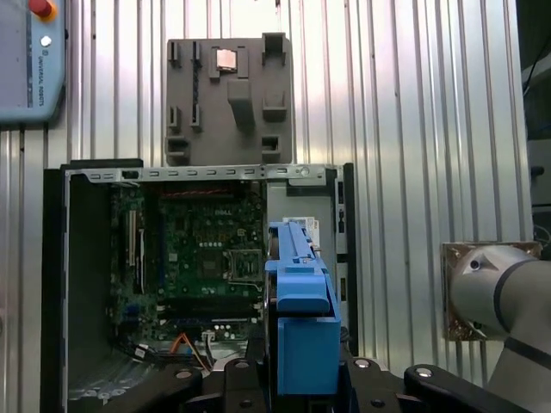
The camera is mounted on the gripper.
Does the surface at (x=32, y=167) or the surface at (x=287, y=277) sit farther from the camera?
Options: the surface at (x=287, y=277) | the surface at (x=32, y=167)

the surface at (x=32, y=167)

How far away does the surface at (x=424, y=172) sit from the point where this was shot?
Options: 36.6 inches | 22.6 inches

22.6 inches

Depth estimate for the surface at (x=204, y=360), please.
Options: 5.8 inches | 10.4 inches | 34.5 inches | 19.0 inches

19.0 inches

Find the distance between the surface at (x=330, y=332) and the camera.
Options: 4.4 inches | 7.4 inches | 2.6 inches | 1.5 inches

4.4 inches

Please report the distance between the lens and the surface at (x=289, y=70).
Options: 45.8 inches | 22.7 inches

22.7 inches

